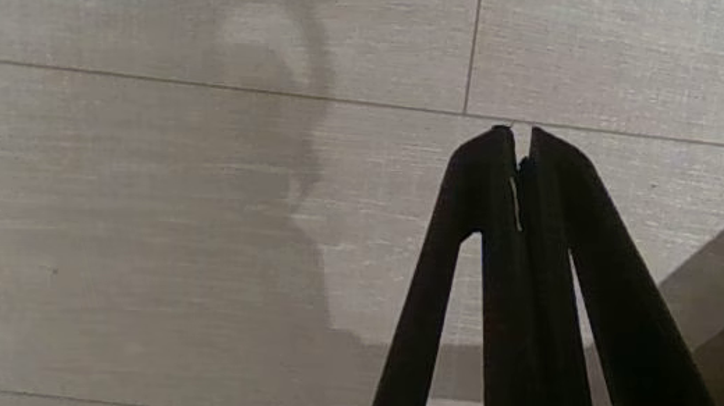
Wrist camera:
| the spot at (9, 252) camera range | 0.501 m |
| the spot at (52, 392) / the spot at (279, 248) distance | 0.167 m |
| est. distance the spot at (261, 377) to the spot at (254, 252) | 0.079 m |
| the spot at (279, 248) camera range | 0.484 m |
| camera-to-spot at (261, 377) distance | 0.519 m |
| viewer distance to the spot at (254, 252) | 0.487 m |
